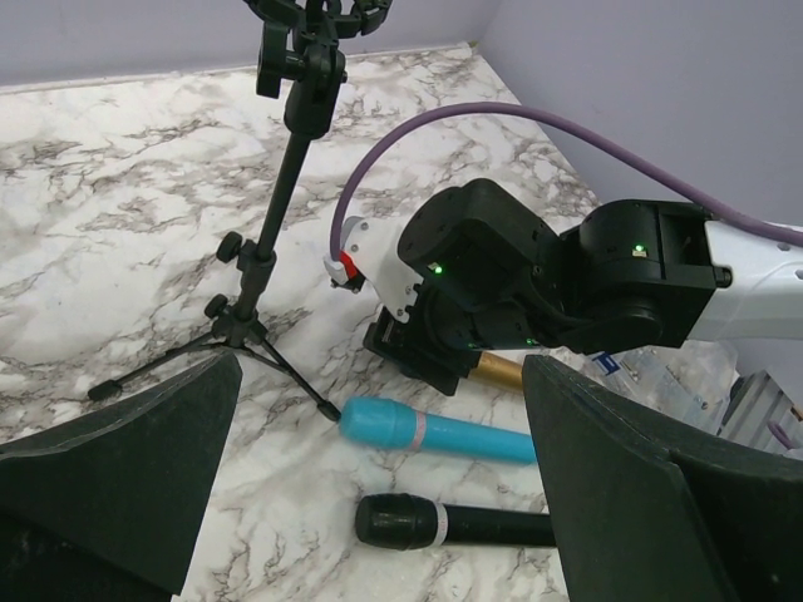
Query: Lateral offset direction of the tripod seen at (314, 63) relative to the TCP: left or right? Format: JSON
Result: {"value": "left"}
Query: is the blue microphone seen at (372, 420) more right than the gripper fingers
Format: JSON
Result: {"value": false}
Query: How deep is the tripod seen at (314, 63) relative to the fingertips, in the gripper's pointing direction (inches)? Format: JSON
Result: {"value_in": 4.9}
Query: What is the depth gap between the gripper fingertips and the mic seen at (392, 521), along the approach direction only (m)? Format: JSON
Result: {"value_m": 0.039}
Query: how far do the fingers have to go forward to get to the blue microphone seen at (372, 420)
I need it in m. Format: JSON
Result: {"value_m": 0.116}
